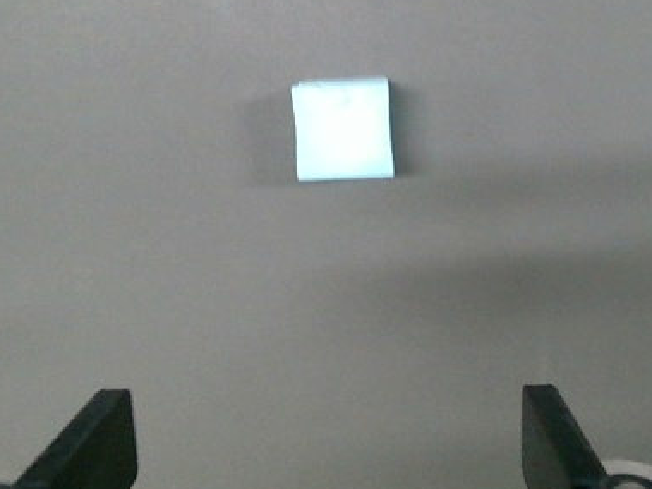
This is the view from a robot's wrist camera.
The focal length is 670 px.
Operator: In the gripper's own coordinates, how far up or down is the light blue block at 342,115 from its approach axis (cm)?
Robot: up: 7.9 cm
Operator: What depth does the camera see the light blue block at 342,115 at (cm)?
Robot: around 43.0 cm
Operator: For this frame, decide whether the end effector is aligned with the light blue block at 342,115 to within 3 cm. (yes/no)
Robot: no
